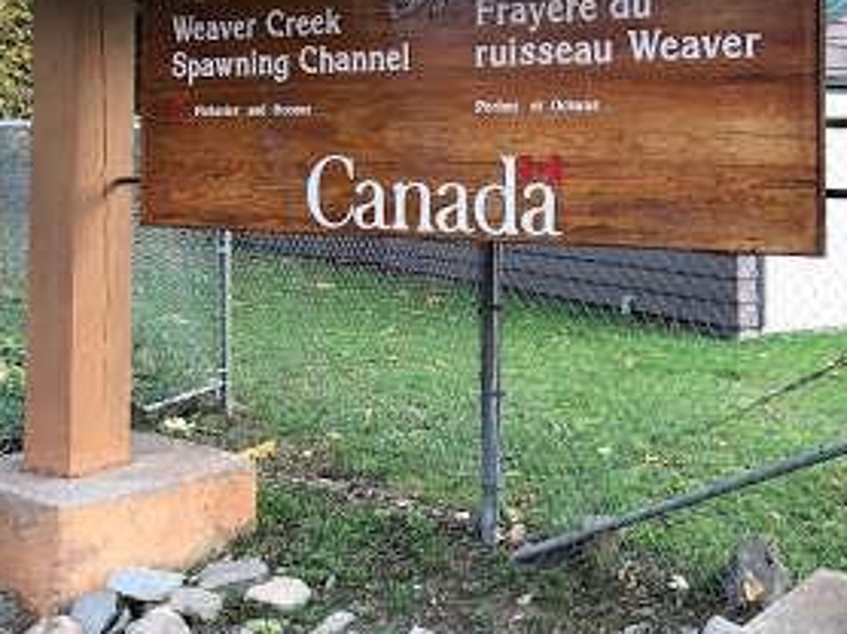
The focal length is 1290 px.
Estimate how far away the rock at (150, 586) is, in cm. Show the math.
Opposite edges: (108, 580), (181, 587)
Physical size ≈ 27.1 cm
Apparent size = √((181 - 108)² + (587 - 580)²) = 73 px
Depth = focal length · physical size / apparent size = 1290 · 27.1 / 73 = 478.9 cm
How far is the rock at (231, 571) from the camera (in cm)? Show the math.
Opposite edges: (194, 580), (268, 566)
Physical size ≈ 28.3 cm
Apparent size = √((268 - 194)² + (580 - 566)²) = 75 px
Depth = focal length · physical size / apparent size = 1290 · 28.3 / 75 = 486.8 cm
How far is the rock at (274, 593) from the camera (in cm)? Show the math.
Opposite edges: (250, 587), (307, 604)
Physical size ≈ 21.7 cm
Apparent size = √((307 - 250)² + (604 - 587)²) = 59 px
Depth = focal length · physical size / apparent size = 1290 · 21.7 / 59 = 474.5 cm
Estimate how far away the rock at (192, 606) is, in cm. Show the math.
Opposite edges: (167, 601), (223, 606)
Physical size ≈ 19.9 cm
Apparent size = √((223 - 167)² + (606 - 601)²) = 56 px
Depth = focal length · physical size / apparent size = 1290 · 19.9 / 56 = 458.4 cm
